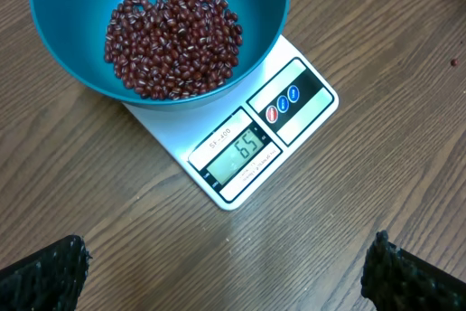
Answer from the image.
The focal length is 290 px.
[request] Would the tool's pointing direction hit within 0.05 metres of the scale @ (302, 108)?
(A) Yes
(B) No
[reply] B
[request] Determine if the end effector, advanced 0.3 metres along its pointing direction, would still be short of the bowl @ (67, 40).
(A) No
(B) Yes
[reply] A
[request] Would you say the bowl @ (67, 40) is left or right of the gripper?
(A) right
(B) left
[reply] B
